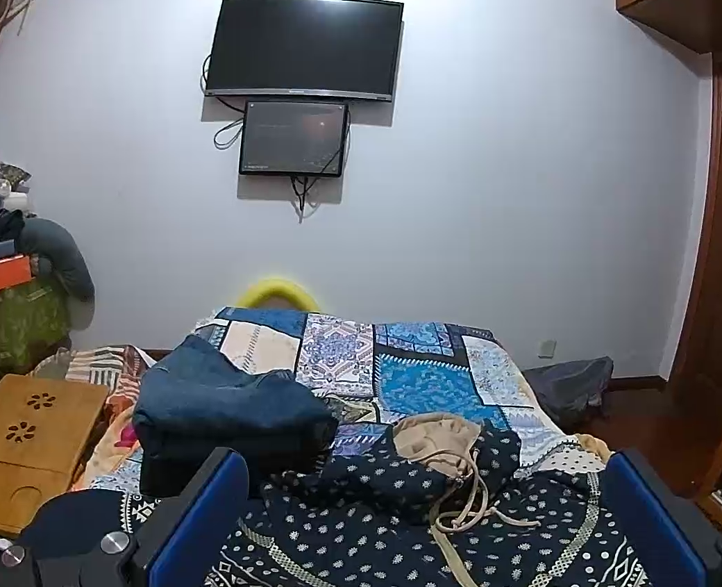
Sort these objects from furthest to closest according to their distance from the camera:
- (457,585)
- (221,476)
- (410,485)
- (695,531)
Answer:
(410,485), (457,585), (221,476), (695,531)

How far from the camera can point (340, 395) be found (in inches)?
30.97

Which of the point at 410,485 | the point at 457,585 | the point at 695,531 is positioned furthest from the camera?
the point at 410,485

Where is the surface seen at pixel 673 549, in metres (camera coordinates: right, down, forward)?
(0.063, 0.052, 0.058)

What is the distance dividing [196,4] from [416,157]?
3.811ft

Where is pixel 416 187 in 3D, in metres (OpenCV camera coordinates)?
(0.214, -0.423, 1.662)

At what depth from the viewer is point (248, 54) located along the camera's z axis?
140.4cm

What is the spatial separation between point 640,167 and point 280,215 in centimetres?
169.9

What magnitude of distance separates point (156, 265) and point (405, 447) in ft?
4.74

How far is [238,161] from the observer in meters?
1.57

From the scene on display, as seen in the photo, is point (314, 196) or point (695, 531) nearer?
point (695, 531)

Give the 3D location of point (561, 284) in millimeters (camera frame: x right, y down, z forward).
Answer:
(921, -54, 1826)

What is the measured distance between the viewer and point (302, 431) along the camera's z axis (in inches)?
19.63

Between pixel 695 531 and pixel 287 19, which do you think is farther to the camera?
pixel 287 19

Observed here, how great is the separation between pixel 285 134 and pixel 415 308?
0.88m

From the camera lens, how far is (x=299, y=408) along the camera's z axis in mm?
497

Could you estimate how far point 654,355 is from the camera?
2.00 meters

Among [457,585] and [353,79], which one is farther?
[353,79]

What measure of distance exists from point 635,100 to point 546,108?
1.794ft

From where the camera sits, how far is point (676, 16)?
1279 mm

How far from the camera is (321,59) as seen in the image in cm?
143.7

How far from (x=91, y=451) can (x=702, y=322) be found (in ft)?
8.34

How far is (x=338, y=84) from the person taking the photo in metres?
1.47
